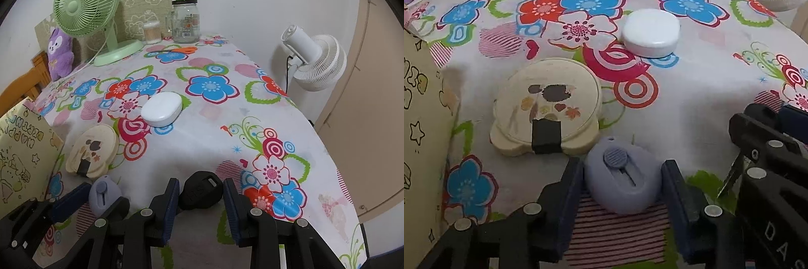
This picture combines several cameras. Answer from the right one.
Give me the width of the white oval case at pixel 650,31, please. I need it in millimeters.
I'd say 46 mm.
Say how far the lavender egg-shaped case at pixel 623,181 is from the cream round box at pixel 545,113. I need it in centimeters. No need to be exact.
6 cm or so.
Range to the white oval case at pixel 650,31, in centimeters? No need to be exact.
About 18 cm.
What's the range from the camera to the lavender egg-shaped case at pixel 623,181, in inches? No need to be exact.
About 4 in.
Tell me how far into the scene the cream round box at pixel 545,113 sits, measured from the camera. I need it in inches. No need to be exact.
Around 6 in.
